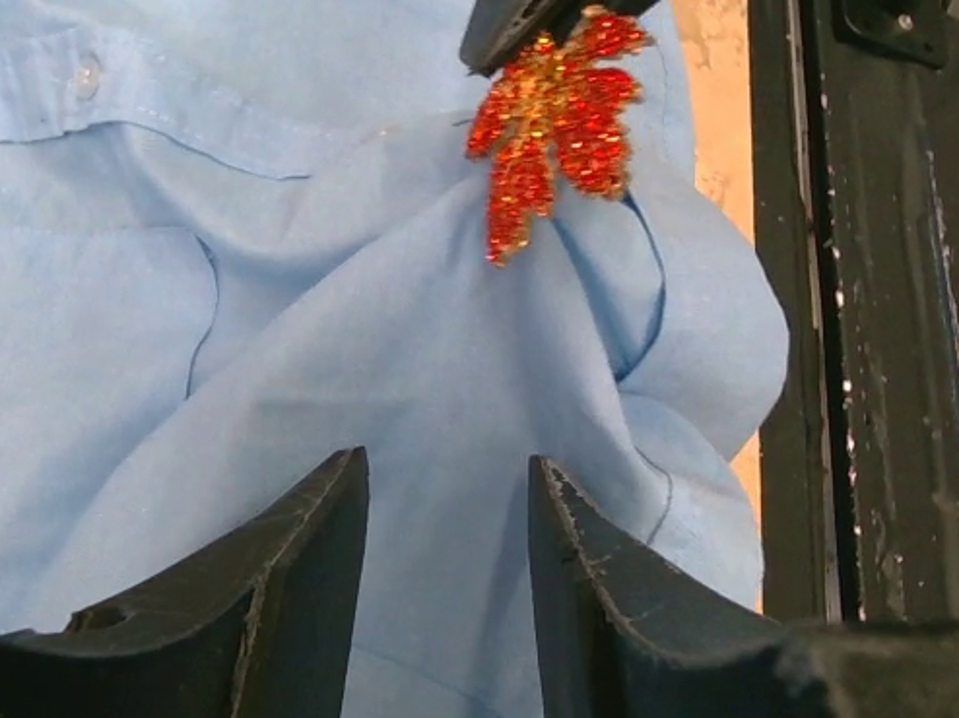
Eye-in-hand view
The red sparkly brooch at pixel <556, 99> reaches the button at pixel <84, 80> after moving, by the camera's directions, 6 inches to the left, 2 inches up and 5 inches forward.
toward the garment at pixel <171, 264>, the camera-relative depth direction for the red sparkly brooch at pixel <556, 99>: farther
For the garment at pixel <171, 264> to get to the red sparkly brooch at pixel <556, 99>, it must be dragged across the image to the right.
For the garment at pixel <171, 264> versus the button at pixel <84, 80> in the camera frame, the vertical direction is down.
